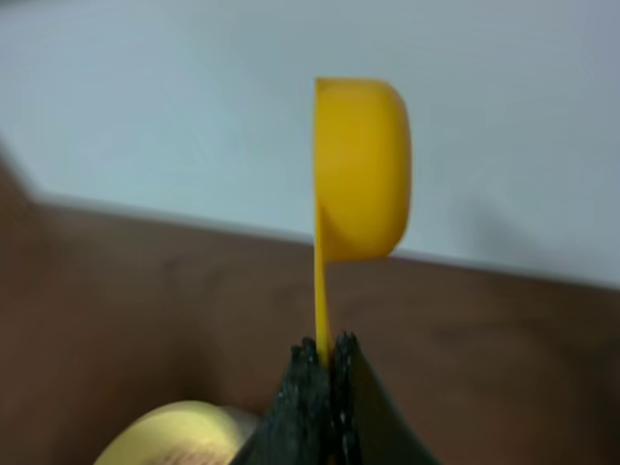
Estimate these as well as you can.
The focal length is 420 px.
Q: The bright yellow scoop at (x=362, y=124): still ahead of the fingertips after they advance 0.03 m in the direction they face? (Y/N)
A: Y
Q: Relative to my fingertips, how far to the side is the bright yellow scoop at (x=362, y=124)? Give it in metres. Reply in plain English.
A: Around 0.012 m to the right.
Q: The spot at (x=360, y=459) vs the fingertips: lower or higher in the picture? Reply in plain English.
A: In the picture, the spot at (x=360, y=459) appears lower than the fingertips.
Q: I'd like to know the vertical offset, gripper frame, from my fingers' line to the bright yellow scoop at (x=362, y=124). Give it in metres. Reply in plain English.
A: Looks like 0.050 m up.
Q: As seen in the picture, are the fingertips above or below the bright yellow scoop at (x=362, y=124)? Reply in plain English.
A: The fingertips appear below the bright yellow scoop at (x=362, y=124) in the picture.
